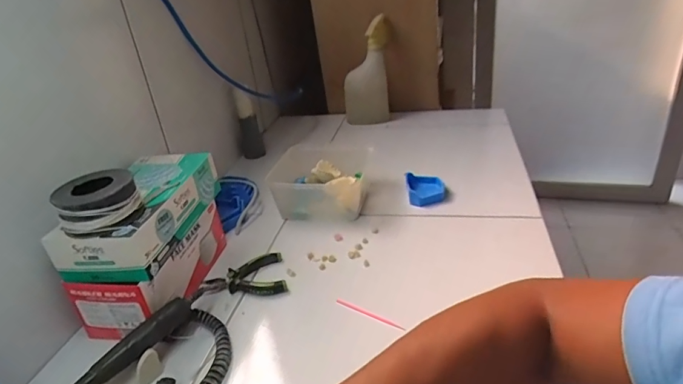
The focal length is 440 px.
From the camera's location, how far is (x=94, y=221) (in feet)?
1.505

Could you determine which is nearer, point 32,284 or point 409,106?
point 32,284

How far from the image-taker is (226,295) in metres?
0.575

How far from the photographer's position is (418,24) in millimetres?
901

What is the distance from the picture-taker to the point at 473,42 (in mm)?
1476

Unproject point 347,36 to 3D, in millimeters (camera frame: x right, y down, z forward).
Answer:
(12, -318, 910)

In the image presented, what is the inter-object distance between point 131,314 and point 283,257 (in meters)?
0.208

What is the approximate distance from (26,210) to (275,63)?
2.062 feet

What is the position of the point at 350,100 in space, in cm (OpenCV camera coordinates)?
(2.3, -22.9, 111.2)

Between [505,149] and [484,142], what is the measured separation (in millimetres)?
65

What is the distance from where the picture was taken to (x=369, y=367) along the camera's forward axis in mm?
318

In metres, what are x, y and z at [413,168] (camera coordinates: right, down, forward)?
(0.186, -0.061, 1.143)

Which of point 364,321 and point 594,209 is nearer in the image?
point 364,321

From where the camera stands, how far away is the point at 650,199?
1785 mm

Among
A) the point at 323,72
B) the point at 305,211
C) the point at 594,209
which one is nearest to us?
the point at 305,211

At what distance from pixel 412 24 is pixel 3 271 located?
804 mm

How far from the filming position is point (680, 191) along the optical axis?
1.781 meters

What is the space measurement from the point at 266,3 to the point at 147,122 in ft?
1.482

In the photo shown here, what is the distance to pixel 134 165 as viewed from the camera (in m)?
0.606

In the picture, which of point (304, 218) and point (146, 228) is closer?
point (146, 228)

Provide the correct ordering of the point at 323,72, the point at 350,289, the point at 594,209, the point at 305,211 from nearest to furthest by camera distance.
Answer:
the point at 350,289
the point at 305,211
the point at 323,72
the point at 594,209

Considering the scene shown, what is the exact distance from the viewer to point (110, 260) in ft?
1.546

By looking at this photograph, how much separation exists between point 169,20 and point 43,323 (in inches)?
18.78
